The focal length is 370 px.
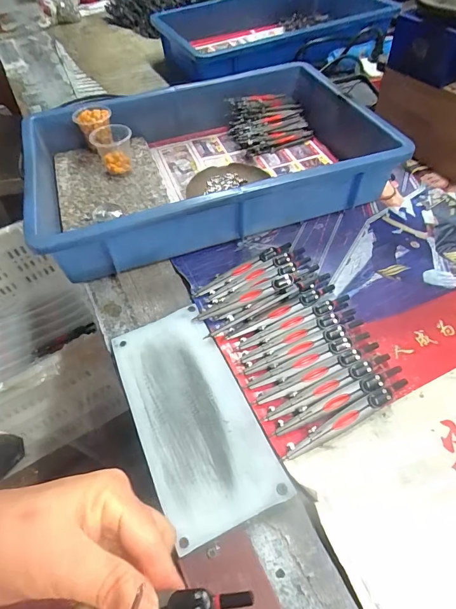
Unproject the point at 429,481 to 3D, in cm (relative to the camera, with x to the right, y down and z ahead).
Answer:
(15.5, 13.6, 28.4)

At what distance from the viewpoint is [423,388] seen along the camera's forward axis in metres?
0.329

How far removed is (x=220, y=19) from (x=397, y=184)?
71.2cm

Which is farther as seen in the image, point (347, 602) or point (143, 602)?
point (347, 602)

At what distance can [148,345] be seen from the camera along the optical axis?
0.357 meters

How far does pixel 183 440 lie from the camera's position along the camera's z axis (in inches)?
11.79

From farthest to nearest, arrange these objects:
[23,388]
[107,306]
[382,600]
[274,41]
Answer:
1. [274,41]
2. [23,388]
3. [107,306]
4. [382,600]

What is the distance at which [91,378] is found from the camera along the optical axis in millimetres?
631

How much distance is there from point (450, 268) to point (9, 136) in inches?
57.49

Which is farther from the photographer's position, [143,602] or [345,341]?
[345,341]

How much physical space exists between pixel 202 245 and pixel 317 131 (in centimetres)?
30.6

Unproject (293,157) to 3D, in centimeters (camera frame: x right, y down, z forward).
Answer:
(9.9, -22.3, 55.9)

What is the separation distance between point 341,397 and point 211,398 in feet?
0.369

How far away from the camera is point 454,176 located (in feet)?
1.661

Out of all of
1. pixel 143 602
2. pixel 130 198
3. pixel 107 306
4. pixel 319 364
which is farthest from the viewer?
pixel 130 198

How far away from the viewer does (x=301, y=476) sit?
0.284m

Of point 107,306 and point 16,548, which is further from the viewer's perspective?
point 107,306

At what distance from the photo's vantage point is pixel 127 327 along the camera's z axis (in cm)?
38.0

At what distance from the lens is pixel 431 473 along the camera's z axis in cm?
28.7

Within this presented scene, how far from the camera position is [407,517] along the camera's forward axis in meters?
0.269

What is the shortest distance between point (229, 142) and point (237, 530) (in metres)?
0.526

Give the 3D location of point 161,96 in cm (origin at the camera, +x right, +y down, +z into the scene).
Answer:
(-10.0, -31.4, 55.7)

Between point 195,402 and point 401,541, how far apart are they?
0.182m
